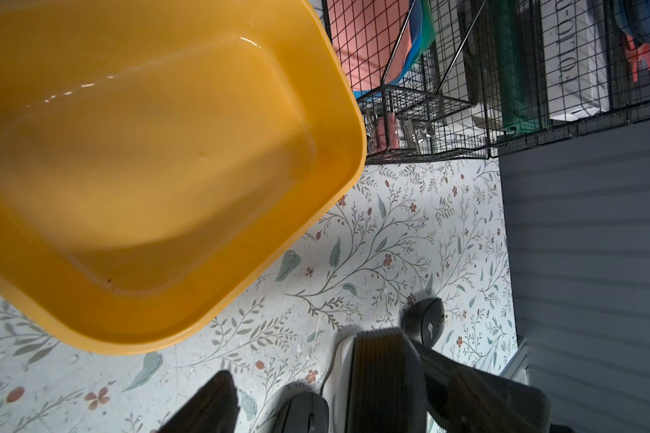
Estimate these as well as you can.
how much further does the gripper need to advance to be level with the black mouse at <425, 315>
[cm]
21.8 cm
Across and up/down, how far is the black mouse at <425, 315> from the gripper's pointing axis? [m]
0.117 m to the right / 0.178 m down
